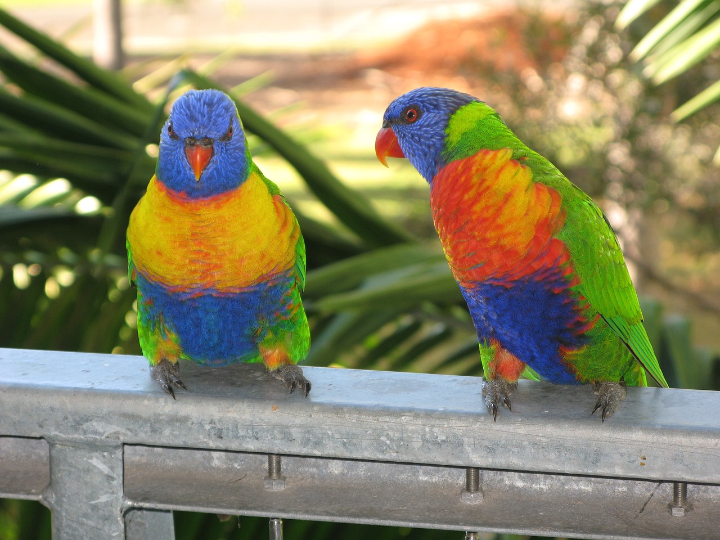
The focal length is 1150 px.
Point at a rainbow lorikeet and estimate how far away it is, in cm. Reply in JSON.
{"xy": [522, 252], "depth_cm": 52.4}
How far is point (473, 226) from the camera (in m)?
0.524
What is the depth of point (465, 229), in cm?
52.7
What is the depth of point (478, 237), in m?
0.524
